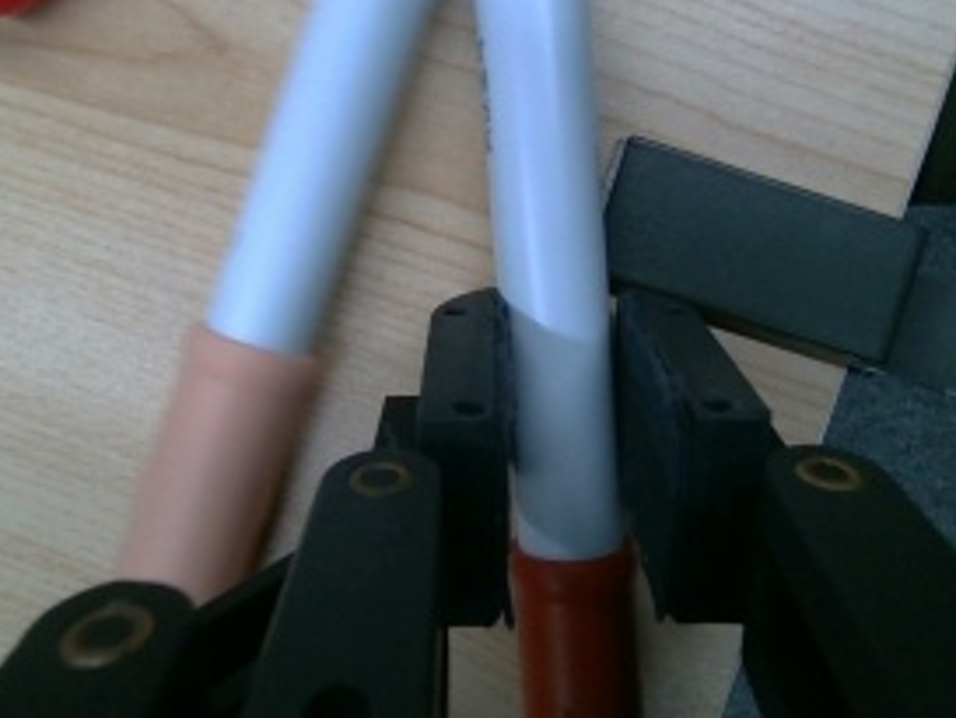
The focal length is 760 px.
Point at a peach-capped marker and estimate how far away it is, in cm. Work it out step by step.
Position in the image: (316, 173)
Edge pixels: (242, 209), (348, 245)
Span in pixels = √((348 − 242)² + (245 − 209)²) = 112 px
Physical span ≈ 1.5 cm
Depth = focal length × physical span ÷ span in pixels = 760 × 1.5 ÷ 112 = 10.2 cm
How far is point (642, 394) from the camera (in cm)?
8.0
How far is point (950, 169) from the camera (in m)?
0.108
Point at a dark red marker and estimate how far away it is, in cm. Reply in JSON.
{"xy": [548, 194], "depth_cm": 8.2}
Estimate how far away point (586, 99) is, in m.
0.086
